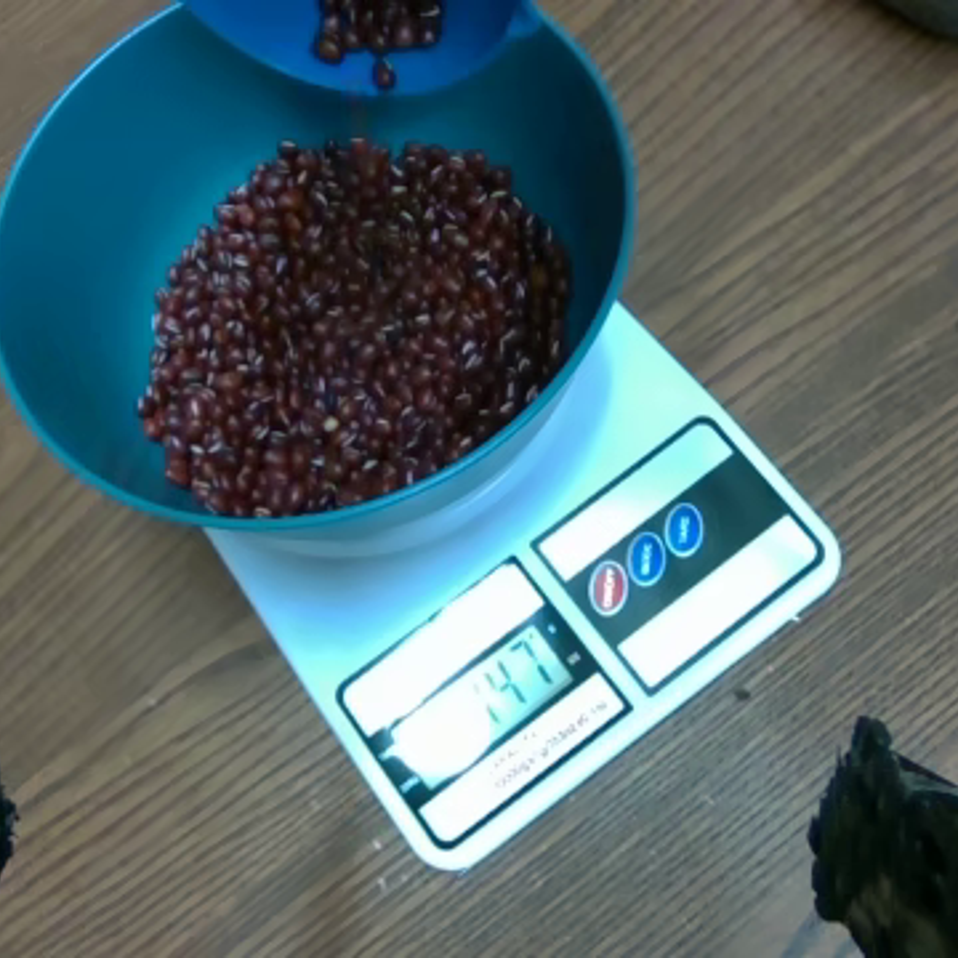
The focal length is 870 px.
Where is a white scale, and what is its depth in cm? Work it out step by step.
Position in the image: (498, 642)
Edge pixels: (322, 712), (739, 426)
Apparent span = √((739 − 322)² + (712 − 426)²) = 506 px
Real span ≈ 15.2 cm
Distance from the camera = focal length × real span ÷ apparent span = 870 × 15.2 ÷ 506 = 26.1 cm
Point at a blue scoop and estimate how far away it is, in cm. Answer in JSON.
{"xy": [280, 43], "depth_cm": 25.3}
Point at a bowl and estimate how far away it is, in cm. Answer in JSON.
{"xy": [174, 115], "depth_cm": 26.3}
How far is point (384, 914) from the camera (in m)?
0.25
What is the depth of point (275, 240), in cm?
27.3
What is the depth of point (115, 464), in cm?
22.8
